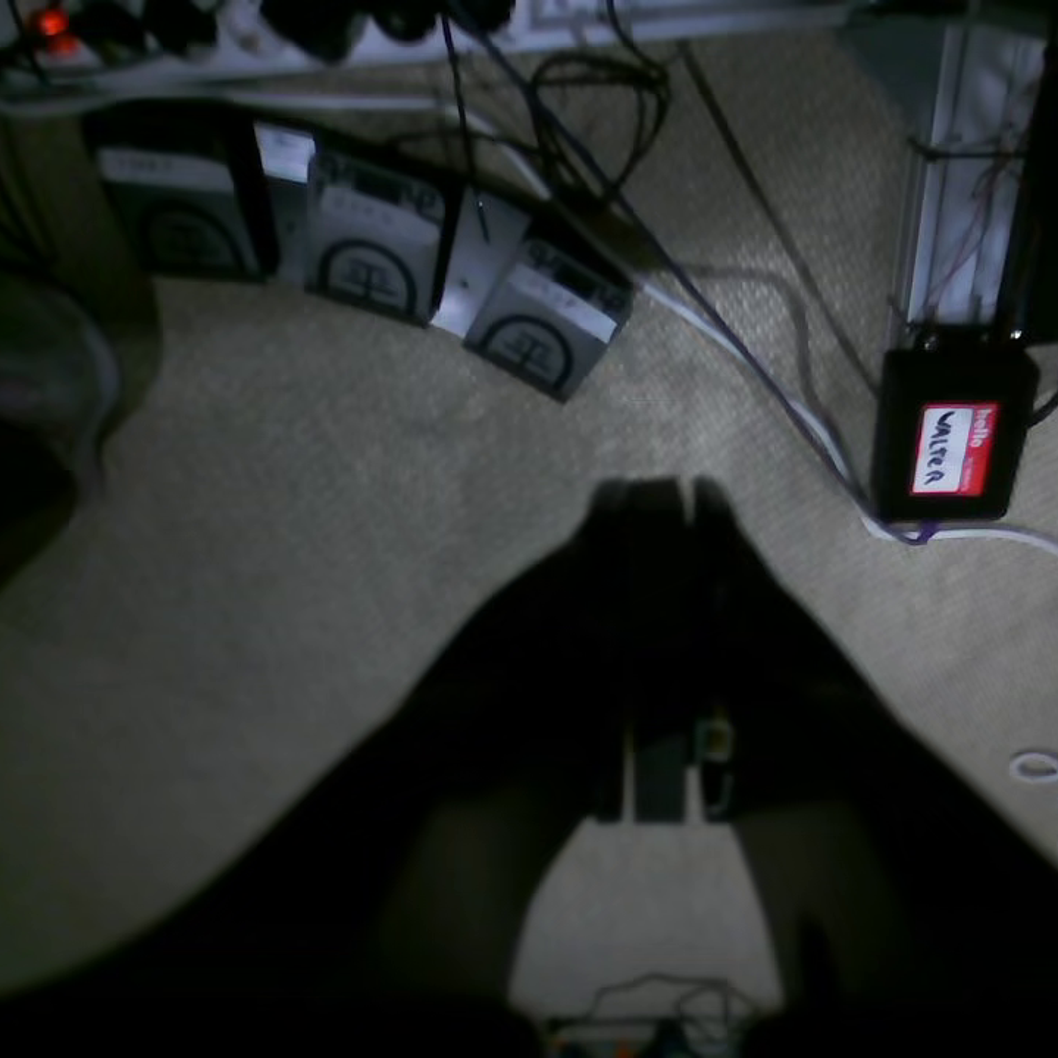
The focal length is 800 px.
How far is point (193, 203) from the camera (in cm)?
54.1
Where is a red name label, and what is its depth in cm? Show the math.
Position in the image: (954, 450)
Edges: (946, 498), (961, 403)
Apparent size = √((961 − 946)² + (498 − 403)²) = 96 px
Physical size ≈ 7.3 cm
Distance from the camera = focal length × physical size ÷ apparent size = 800 × 7.3 ÷ 96 = 60.8 cm
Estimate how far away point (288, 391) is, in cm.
67.2
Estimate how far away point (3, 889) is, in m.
1.238
